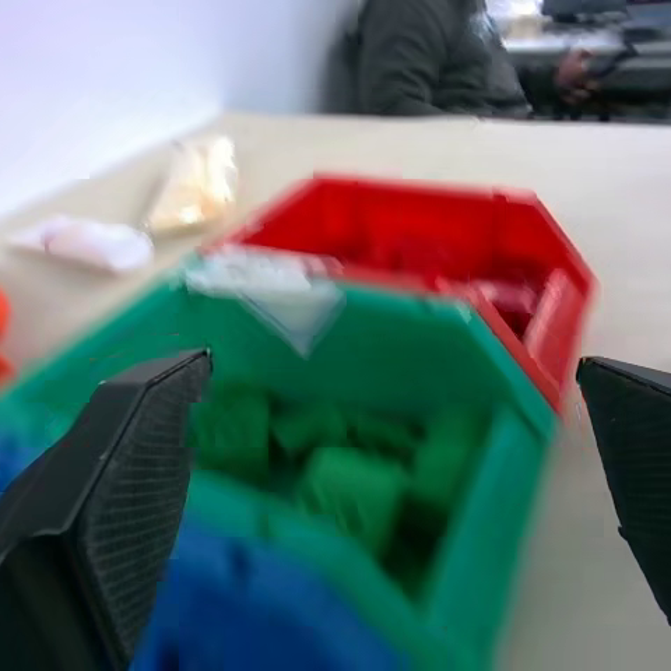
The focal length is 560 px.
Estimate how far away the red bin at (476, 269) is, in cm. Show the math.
Real size ≈ 19.0 cm
Edges: (297, 187), (582, 318)
Size in the image = √((582 - 297)² + (318 - 187)²) = 314 px
Depth = focal length × real size / size in the image = 560 × 19.0 / 314 = 33.9 cm
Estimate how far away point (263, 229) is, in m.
0.318
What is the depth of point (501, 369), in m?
0.213
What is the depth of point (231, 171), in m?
0.572
